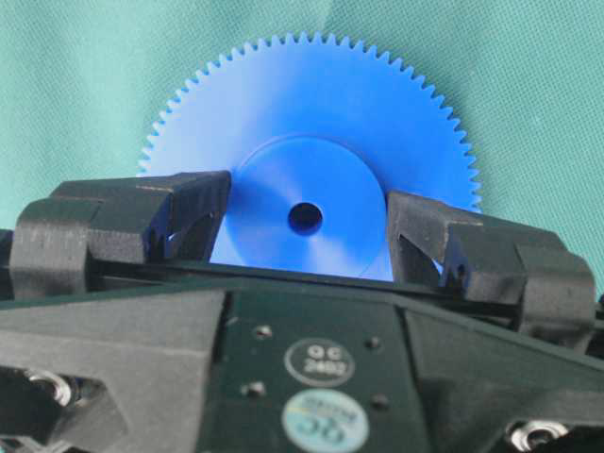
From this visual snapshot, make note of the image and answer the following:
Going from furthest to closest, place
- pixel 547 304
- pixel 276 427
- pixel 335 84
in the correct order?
pixel 335 84 > pixel 547 304 > pixel 276 427

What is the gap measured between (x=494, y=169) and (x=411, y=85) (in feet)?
0.124

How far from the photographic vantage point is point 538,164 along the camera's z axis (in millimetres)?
187

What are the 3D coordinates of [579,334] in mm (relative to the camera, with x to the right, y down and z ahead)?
(53, 19, 116)

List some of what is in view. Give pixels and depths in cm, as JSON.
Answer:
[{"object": "blue gear", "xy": [311, 114], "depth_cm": 18.0}]

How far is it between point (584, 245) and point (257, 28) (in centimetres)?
12.3

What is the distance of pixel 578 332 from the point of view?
0.380 ft

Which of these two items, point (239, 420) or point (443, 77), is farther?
point (443, 77)

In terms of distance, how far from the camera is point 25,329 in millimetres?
89

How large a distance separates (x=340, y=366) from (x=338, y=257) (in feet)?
0.338

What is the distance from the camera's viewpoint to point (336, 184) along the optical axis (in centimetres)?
18.2

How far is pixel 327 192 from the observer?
0.599ft

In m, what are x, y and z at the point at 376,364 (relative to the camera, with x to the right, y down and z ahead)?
(0.011, 0.018, 0.086)

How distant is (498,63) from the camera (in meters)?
0.177

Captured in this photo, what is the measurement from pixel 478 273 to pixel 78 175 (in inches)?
5.32

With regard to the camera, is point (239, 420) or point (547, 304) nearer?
point (239, 420)

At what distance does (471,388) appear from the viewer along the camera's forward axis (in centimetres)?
8.8

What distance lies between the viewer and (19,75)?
188mm
